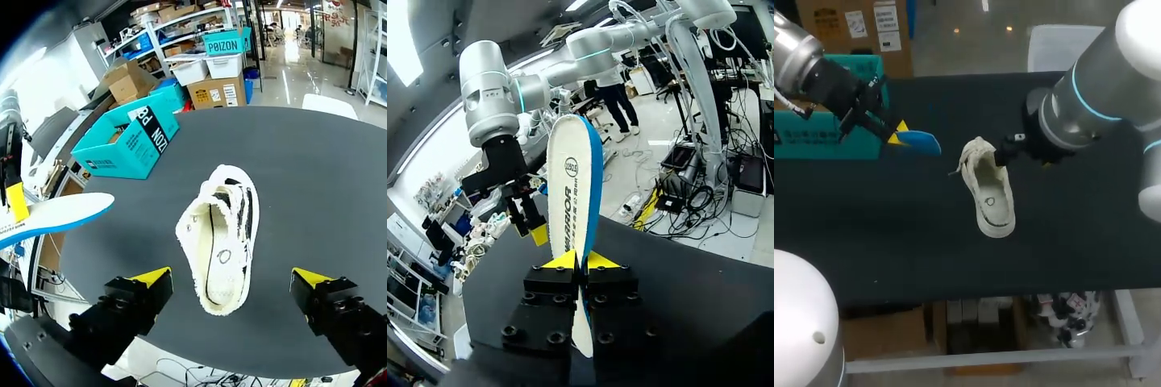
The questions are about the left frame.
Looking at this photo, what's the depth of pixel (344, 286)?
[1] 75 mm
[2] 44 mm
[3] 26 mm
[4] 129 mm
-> 2
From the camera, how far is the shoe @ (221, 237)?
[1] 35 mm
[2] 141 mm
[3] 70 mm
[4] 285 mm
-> 4
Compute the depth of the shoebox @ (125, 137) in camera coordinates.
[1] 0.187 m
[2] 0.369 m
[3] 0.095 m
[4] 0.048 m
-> 2
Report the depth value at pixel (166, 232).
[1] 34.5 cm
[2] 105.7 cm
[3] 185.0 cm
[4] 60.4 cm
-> 1
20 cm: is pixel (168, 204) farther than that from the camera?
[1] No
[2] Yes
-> 2
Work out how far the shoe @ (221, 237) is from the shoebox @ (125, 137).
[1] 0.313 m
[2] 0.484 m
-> 1
